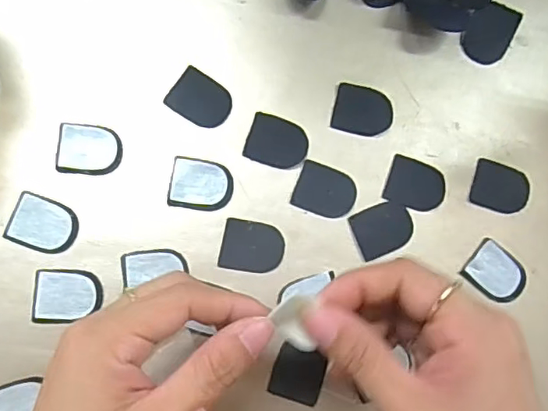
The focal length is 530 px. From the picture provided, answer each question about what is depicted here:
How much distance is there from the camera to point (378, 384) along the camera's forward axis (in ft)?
0.67

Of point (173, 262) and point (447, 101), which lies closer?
point (173, 262)

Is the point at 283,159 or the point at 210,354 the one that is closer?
the point at 210,354

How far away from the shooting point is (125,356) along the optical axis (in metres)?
0.19

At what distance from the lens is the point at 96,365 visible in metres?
0.19

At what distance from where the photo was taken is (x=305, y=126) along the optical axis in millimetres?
307

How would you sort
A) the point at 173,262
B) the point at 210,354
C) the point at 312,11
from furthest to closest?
the point at 312,11 > the point at 173,262 > the point at 210,354

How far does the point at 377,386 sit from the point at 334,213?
0.12 meters

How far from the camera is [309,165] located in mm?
303

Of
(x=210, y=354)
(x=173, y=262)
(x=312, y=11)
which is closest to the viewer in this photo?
(x=210, y=354)

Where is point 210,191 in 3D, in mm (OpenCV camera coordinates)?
(-35, -8, 293)

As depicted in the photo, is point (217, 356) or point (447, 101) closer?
point (217, 356)

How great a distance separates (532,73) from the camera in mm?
329

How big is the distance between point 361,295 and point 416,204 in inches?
4.22

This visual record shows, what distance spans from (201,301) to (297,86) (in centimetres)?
15.2

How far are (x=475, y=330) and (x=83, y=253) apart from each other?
0.641 ft

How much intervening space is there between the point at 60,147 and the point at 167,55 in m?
0.08

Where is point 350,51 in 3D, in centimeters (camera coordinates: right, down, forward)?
(4.5, -9.0, 31.6)

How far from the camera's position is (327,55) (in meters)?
0.32

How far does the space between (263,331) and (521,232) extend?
18.3cm

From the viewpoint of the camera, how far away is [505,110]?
323 millimetres

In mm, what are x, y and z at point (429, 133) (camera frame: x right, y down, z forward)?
(91, -42, 315)

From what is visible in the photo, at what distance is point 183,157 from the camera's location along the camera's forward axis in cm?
29.5
